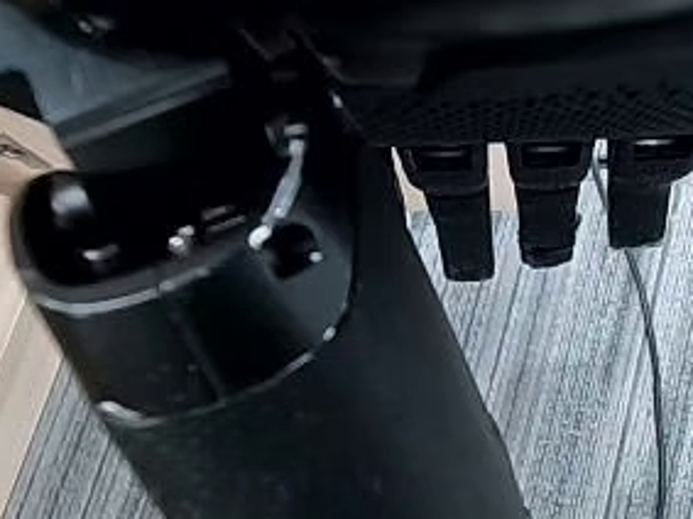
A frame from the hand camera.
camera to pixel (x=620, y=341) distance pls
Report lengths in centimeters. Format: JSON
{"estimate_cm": 54.9}
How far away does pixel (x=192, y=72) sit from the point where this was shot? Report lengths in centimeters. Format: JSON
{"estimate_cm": 6.6}
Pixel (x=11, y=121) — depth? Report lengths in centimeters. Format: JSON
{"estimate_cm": 56.5}
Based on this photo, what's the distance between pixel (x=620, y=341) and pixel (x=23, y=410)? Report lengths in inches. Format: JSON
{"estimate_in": 19.8}
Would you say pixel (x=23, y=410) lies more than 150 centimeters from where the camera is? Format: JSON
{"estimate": false}
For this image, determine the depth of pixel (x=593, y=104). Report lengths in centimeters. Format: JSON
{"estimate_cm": 6.8}
